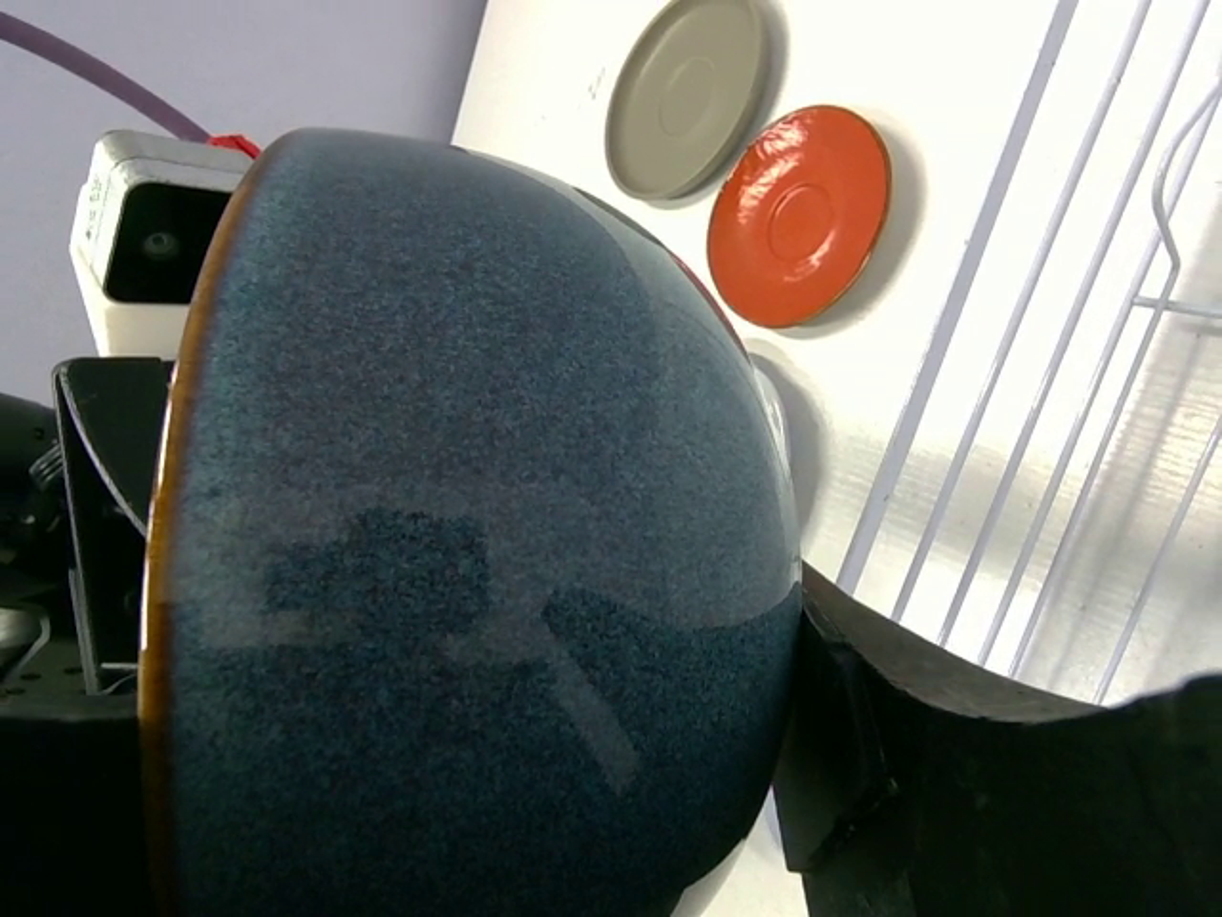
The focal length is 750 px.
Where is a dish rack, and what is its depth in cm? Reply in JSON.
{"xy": [1058, 554], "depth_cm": 29.7}
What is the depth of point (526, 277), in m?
0.08
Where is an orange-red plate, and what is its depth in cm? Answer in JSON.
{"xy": [799, 211], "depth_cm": 40.6}
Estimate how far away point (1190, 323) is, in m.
0.27
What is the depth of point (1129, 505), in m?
0.28
